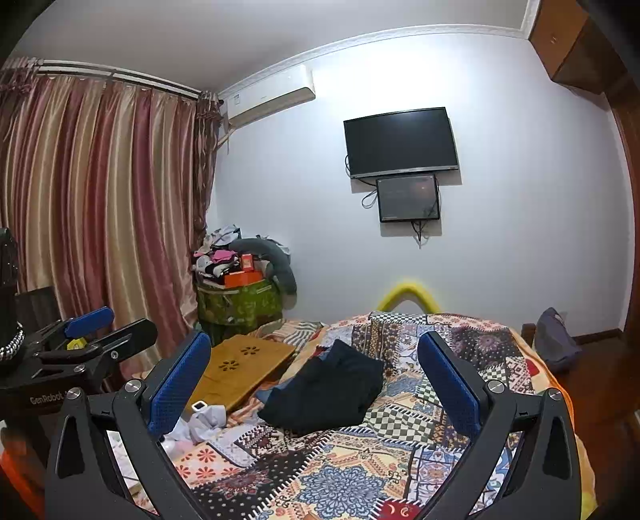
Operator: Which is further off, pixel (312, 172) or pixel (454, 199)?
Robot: pixel (312, 172)
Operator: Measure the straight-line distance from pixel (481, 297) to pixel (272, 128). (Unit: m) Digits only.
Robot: 2.09
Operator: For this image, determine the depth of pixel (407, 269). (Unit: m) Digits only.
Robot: 1.60
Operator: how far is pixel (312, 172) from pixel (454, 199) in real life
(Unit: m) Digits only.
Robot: 1.04
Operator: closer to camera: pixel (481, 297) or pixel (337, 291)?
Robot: pixel (481, 297)
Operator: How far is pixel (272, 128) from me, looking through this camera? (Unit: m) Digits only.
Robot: 1.87
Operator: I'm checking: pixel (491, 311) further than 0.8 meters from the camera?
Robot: yes
